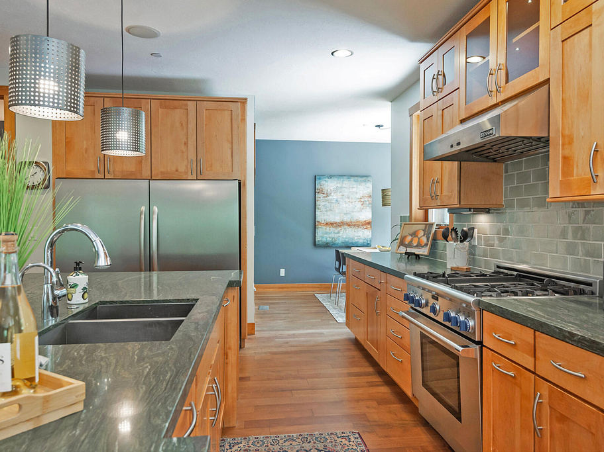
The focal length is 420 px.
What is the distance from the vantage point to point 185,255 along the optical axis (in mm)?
3910

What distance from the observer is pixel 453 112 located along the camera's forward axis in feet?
8.81

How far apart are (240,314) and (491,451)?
2.68 metres

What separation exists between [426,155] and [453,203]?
0.38 metres

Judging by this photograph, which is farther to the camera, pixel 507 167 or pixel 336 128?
pixel 336 128

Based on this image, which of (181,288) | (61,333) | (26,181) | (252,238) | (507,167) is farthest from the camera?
(252,238)

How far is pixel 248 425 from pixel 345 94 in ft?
11.0

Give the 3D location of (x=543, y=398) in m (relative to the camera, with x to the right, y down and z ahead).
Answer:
(0.83, 0.59, 1.43)

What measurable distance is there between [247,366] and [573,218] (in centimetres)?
257

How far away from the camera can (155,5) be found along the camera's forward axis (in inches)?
103

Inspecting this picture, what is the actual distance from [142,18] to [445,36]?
6.57 feet

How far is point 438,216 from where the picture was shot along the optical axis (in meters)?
3.76

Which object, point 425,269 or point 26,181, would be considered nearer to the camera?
point 26,181

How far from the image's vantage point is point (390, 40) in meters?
3.09

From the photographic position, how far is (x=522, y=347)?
5.00 feet

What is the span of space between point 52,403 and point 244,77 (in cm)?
366

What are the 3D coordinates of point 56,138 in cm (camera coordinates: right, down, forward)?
(-226, -81, 389)

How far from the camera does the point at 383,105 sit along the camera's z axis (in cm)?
484

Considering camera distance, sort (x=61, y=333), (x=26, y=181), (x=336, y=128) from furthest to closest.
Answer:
(x=336, y=128), (x=61, y=333), (x=26, y=181)

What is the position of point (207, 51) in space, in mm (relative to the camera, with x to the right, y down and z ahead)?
(-746, -1388, 3335)

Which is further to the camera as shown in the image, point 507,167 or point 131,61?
point 131,61

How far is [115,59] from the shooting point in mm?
3529

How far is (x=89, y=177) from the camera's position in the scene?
3903 mm
